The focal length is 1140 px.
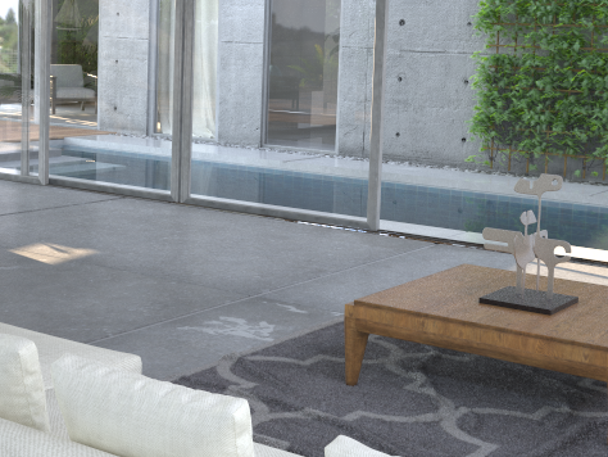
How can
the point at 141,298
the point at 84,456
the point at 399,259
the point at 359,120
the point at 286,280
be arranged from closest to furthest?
1. the point at 84,456
2. the point at 141,298
3. the point at 286,280
4. the point at 399,259
5. the point at 359,120

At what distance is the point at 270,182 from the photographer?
8692 millimetres

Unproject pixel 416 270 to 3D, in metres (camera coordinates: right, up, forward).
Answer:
(0.67, -0.25, 6.91)

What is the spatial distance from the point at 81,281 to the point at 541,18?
270 inches

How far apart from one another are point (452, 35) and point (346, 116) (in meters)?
4.35

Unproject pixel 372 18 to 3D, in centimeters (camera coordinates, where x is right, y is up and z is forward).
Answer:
(49, 149, 803)

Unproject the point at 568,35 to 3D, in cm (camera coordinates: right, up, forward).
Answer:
(265, 193, 1134)

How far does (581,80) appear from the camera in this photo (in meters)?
11.3

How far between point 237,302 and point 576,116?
21.2 feet

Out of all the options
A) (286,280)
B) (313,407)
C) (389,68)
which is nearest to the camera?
(313,407)

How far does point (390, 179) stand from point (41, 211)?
4.29 meters

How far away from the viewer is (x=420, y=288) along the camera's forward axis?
4.78 m

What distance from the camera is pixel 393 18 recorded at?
41.2 feet

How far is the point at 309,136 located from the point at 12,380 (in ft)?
19.7

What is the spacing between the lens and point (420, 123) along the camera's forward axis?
41.2 feet

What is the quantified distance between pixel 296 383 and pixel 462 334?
73 centimetres

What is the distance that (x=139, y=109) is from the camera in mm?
9342

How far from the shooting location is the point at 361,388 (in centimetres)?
453

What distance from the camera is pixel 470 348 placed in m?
4.24

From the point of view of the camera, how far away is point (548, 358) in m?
4.07

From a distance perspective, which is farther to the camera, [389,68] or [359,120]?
[389,68]

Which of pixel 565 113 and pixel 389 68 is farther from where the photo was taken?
pixel 389 68

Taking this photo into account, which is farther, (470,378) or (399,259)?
(399,259)
